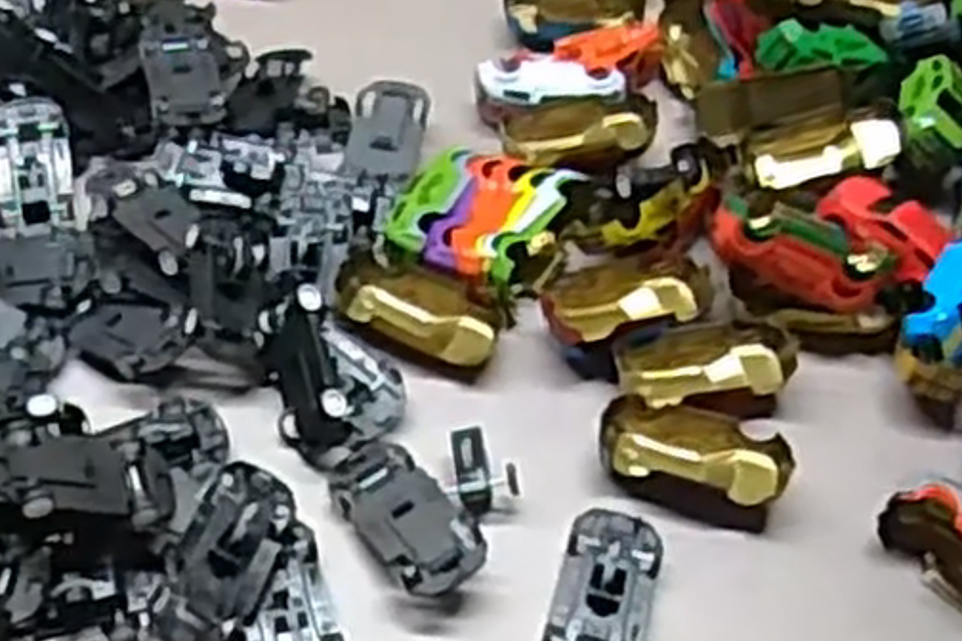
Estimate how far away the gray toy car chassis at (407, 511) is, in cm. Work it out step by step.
Edge pixels: (341, 459), (466, 585)
Actual size ≈ 5.9 cm
Apparent size = √((466 − 341)² + (585 − 459)²) = 177 px
Focal length ≈ 1330 px
Distance = focal length × actual size / apparent size = 1330 × 5.9 / 177 = 44.3 cm
